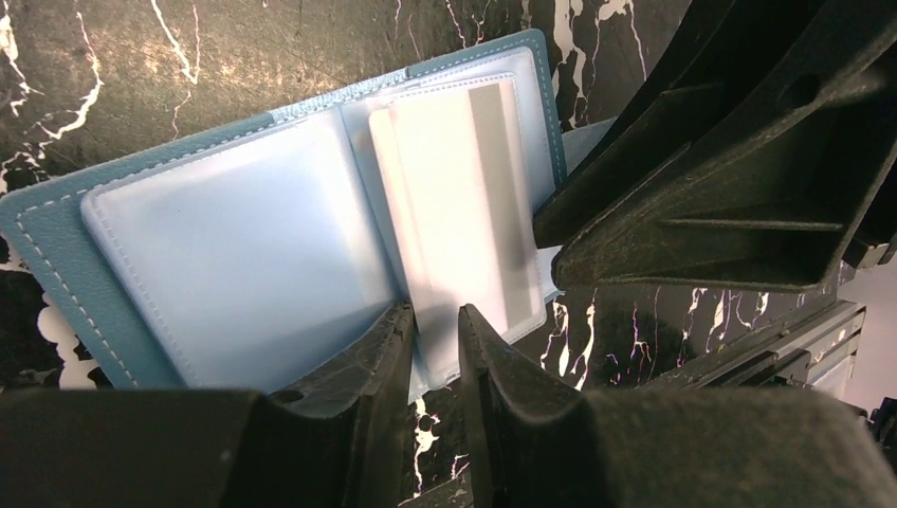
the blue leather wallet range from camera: 11.0 cm
